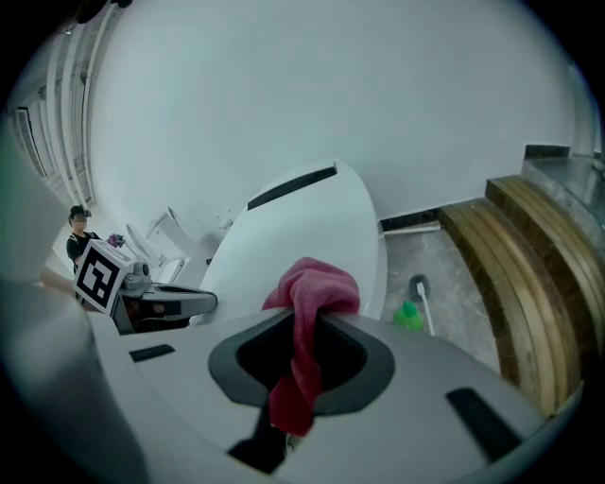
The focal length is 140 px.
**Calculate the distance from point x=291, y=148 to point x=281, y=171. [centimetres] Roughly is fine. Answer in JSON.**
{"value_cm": 12}

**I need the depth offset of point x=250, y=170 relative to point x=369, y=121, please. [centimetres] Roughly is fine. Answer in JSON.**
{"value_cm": 24}

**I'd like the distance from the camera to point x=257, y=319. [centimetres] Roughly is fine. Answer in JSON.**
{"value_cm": 8}

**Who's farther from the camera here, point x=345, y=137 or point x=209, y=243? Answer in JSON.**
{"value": "point x=209, y=243"}

